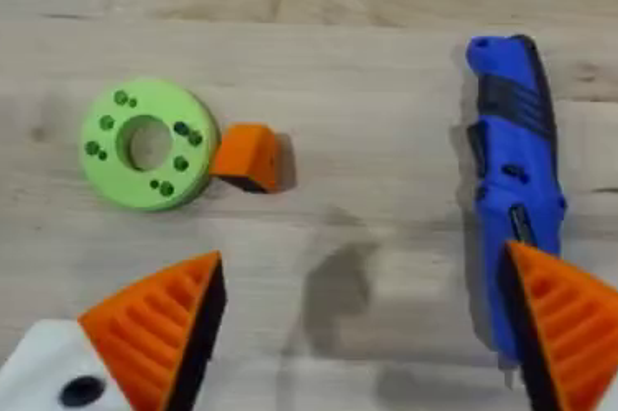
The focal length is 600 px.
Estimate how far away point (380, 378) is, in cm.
40.1
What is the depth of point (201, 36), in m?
0.42
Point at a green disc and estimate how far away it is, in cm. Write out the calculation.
Position in the image: (152, 189)
Edge pixels: (130, 206), (164, 82)
Span in the image = sqrt((164 - 130)^2 + (206 - 82)^2) = 129 px
True span: about 8.5 cm
Depth = focal length * true span / span in the image = 600 * 8.5 / 129 = 39.5 cm
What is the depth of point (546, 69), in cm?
40.5
